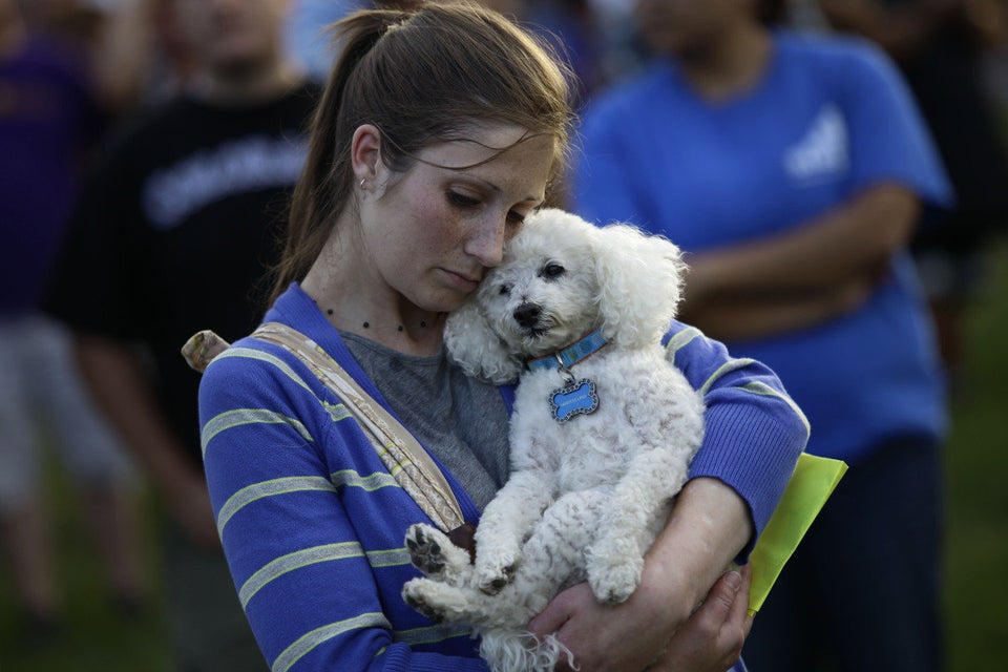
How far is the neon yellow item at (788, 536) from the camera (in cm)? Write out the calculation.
Endpoints: (842, 461), (747, 614)
Actual size ≈ 30.6 cm
Size in the image = √((842 − 747)² + (614 − 461)²) = 180 px
Focal length ≈ 2320 px
Depth = focal length × actual size / size in the image = 2320 × 30.6 / 180 = 394.4 cm
